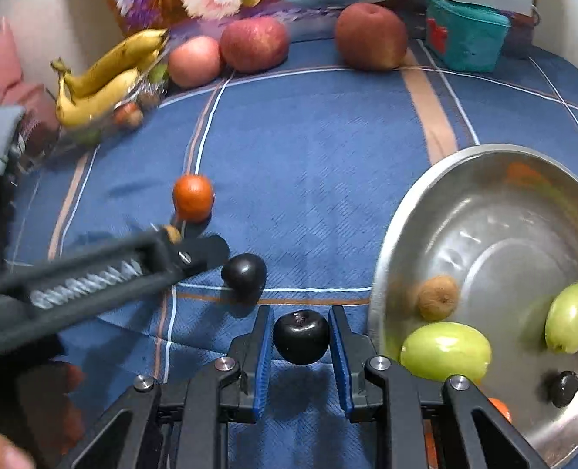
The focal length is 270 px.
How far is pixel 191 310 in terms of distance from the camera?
0.175 metres

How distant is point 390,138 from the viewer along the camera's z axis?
0.187 metres

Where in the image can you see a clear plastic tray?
[103, 90]

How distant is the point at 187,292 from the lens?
180mm

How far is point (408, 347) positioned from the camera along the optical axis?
0.115 m

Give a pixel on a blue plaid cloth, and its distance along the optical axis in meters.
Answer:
(321, 155), 0.196 meters

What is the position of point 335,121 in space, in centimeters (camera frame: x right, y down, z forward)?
(3.8, -9.4, 20.6)

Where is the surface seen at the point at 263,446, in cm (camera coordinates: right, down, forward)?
(-1.8, 13.3, 12.9)

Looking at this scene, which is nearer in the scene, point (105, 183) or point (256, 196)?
point (256, 196)

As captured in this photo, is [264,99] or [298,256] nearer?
[298,256]

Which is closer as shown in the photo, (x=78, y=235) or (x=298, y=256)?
(x=298, y=256)

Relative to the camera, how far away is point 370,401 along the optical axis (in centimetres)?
6.3

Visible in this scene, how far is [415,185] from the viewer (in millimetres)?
139

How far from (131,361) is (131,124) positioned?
0.269 metres

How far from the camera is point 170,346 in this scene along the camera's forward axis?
16.8 centimetres

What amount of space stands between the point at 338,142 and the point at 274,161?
52 millimetres

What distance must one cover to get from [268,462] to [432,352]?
12.3 centimetres

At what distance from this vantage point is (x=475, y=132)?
6.69 inches

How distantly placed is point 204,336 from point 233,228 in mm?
79
